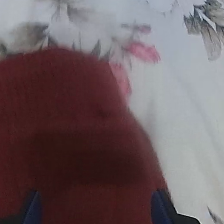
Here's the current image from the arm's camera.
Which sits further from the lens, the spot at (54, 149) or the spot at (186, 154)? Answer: spot at (186, 154)
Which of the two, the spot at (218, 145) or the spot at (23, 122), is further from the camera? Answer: spot at (218, 145)
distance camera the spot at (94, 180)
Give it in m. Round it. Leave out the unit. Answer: 0.21
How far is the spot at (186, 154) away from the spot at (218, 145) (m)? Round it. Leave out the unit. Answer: 0.05
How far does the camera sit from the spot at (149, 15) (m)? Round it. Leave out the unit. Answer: 0.30
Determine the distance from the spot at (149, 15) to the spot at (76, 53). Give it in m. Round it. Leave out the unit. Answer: 0.11
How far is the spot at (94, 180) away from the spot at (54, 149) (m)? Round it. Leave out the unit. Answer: 0.04
